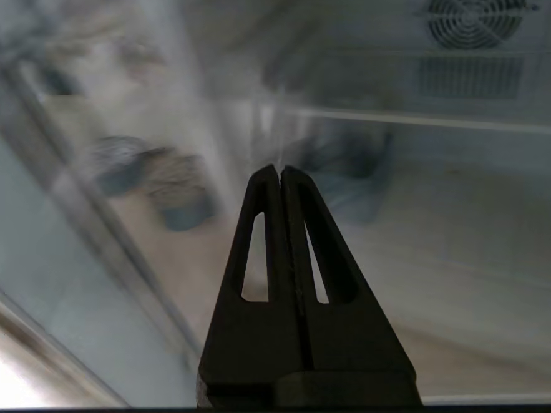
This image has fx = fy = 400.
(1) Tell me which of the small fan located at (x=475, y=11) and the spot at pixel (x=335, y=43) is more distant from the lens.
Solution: the spot at pixel (x=335, y=43)
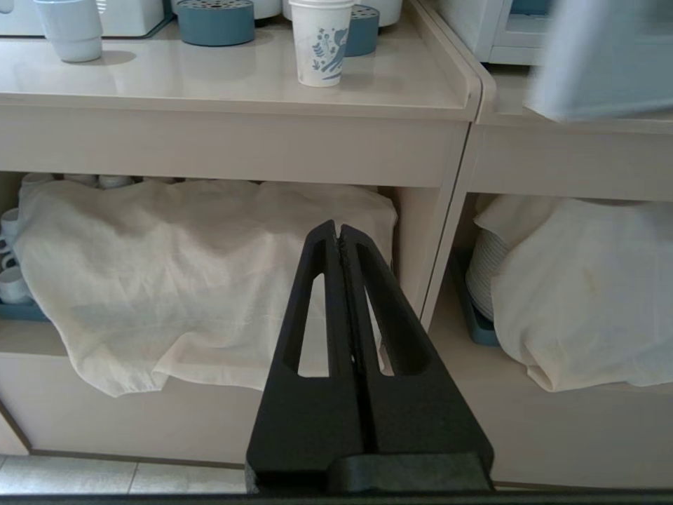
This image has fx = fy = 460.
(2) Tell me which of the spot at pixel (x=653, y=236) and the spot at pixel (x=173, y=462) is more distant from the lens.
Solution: the spot at pixel (x=173, y=462)
